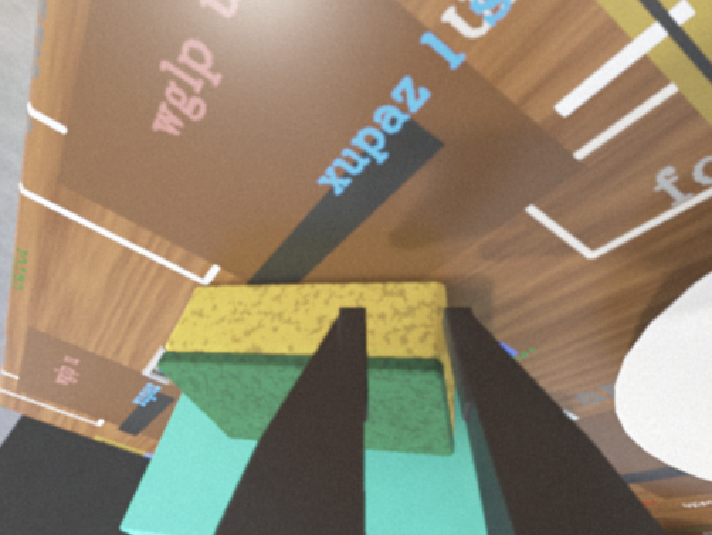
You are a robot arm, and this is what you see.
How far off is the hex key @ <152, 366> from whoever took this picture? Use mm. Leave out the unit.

230

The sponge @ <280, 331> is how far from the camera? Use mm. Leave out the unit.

147

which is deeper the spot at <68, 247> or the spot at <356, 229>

spot at <68, 247>

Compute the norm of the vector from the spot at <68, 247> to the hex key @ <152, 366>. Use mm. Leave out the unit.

85

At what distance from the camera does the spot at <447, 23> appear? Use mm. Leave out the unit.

88

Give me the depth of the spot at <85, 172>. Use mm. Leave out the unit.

137

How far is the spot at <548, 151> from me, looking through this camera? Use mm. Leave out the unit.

106

